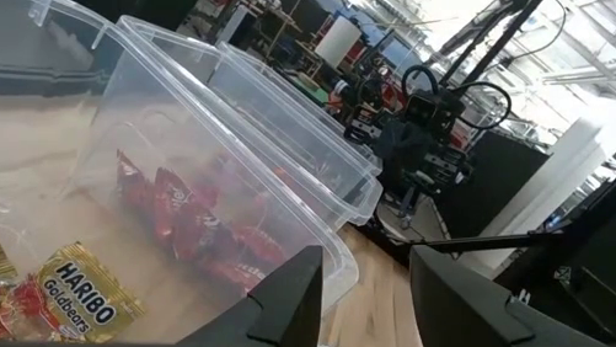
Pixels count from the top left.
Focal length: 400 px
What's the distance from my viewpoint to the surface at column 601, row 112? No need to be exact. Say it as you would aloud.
three hundred eighty-eight centimetres
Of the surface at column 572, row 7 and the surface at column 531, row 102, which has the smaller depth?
the surface at column 572, row 7
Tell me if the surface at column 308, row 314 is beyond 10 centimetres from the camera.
no
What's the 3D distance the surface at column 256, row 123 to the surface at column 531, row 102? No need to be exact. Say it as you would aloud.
four hundred ninety-nine centimetres
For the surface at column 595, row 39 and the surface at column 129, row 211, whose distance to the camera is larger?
the surface at column 595, row 39
